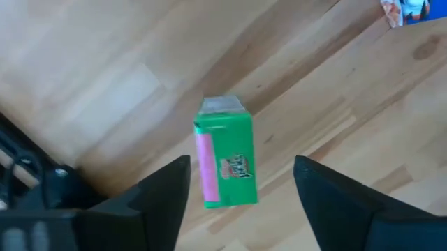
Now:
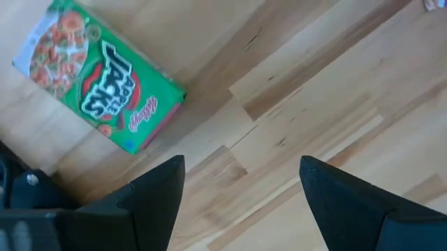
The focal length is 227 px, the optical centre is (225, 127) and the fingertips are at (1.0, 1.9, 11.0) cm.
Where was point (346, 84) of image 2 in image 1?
[324, 90]
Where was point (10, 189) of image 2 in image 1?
[45, 181]
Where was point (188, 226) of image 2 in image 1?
[192, 211]
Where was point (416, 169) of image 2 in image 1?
[385, 162]
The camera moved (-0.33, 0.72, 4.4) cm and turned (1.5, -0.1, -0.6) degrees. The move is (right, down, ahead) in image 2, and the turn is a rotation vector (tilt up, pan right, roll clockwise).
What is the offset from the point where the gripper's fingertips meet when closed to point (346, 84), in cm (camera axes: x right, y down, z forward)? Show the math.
Same point in image 1: (324, 90)
Lens distortion: small
Corrected for the turn = (324, 90) rotated by (-1.5, 0.1, 0.6) degrees = (324, 97)
Parallax in x = 324 - 346 = -22 px
Pixels from centre = 324 - 225 = 99 px
Depth = (focal length × move right - pixels from centre × move ahead) / parallax = (227 × (-0.33) - 99 × 4.4) / (-22) = (-74.91 - 435.6) / (-22) = -510.51 / (-22) = 23.2 cm
Right of the camera = (x - centre x) × depth / focal length = (346 - 225) × 23.2 / 227 = 12.4 cm
Down from the camera = (y - centre y) × depth / focal length = (84 - 127) × 23.2 / 227 = -4.4 cm
From the fingertips = (right, down, depth) - fingertips = (12.4, -4.4, 23.2) - (1.0, 1.9, 11.0) = (11.4, -6.3, 12.2) cm
Between the fingers? no
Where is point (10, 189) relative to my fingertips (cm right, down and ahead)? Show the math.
Same point in image 1: (45, 181)
Lens distortion: small
Corrected for the turn = (45, 181) rotated by (-1.5, 0.1, 0.6) degrees = (44, 185)
Parallax in x = 44 - 10 = 34 px
Pixels from centre = 44 - 225 = -181 px
Depth = (focal length × move right - pixels from centre × move ahead) / parallax = (227 × (-0.33) - (-181) × 4.4) / 34 = (-74.91 - (-796.4)) / 34 = 721.49 / 34 = 21.2 cm
Right of the camera ≈ -20.3 cm
Down from the camera ≈ 5.9 cm
From the fingertips = (right, down, depth) - fingertips = (-20.3, 5.9, 21.2) - (1.0, 1.9, 11.0) = (-21.3, 4.0, 10.2) cm
Between the fingers? no
